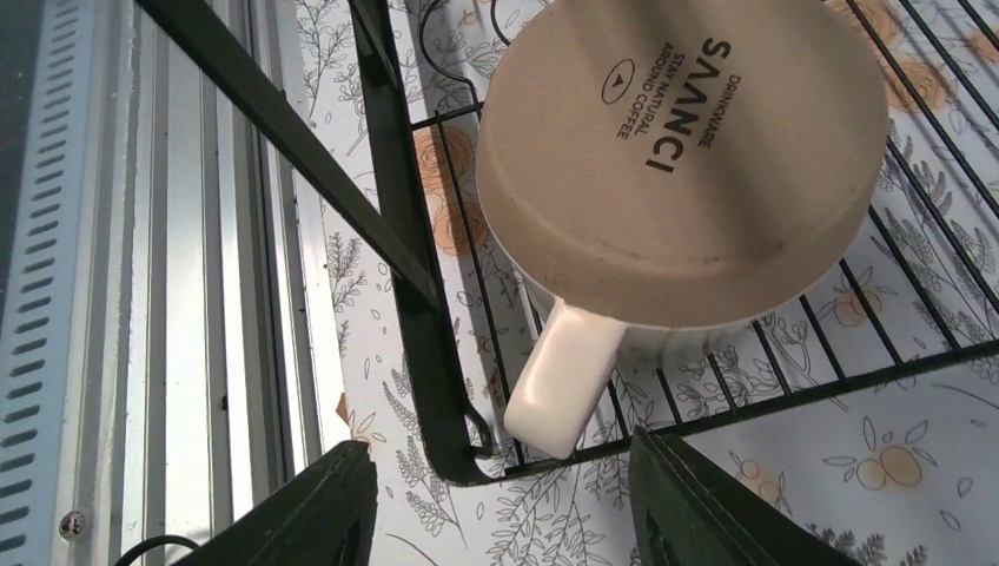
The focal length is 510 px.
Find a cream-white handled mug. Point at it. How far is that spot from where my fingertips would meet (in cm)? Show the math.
Where the fingertips would meet: at (511, 467), depth ≈ 9.5 cm
Cream-white handled mug: at (685, 114), depth ≈ 10.8 cm
Ahead = object depth − fingertip depth = 10.8 − 9.5 = 1.3 cm
Right of the fingertips ≈ 3.7 cm
Down from the fingertips ≈ -7.1 cm
Total distance = √(ahead² + right² + down²) = √(1.3² + 3.7² + (-7.1)²) = 8.1 cm
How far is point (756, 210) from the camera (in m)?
0.098
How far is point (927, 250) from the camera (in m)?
0.189
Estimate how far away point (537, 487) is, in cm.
18.5
